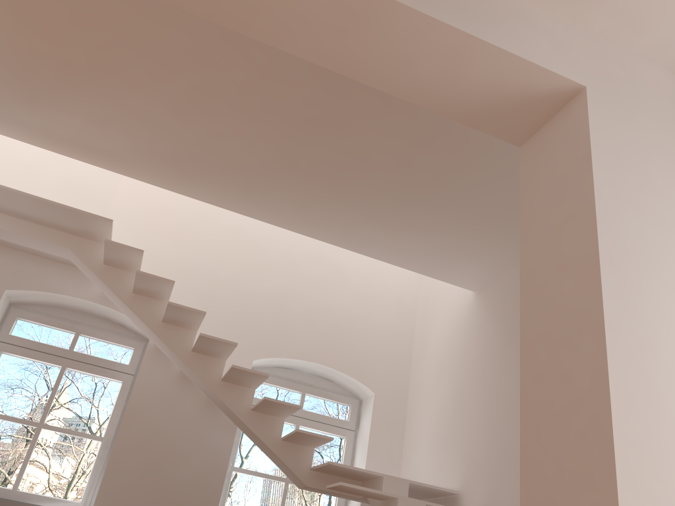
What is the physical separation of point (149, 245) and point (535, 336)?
4311 mm

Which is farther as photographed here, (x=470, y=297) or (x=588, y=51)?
(x=470, y=297)

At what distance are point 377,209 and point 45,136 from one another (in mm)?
2566

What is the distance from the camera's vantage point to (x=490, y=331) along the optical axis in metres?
4.99

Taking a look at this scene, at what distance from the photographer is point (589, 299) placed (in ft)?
7.35

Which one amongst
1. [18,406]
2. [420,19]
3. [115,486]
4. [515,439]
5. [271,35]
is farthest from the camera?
[18,406]

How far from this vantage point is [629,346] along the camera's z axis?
6.95 ft

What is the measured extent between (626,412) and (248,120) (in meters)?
2.85

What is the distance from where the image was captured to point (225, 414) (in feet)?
17.7

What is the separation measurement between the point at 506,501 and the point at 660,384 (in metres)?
2.37

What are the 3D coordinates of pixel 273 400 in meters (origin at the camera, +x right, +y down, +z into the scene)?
(-0.49, 1.12, 4.46)

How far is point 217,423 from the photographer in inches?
210

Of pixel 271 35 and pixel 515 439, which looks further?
pixel 515 439

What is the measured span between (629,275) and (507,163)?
5.62 feet

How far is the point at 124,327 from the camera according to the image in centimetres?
573

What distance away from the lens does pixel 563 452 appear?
2.11 m

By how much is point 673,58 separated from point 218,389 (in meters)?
3.87

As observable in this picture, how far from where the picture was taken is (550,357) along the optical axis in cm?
236

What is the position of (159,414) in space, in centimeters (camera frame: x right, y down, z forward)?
(-158, 143, 518)

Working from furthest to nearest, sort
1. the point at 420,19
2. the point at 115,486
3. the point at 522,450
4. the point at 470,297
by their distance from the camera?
the point at 470,297 > the point at 115,486 > the point at 420,19 > the point at 522,450

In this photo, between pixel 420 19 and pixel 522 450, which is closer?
pixel 522 450

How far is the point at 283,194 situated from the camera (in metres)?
4.57

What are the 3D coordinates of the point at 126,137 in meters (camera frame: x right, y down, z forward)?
(-1.53, -0.84, 4.25)
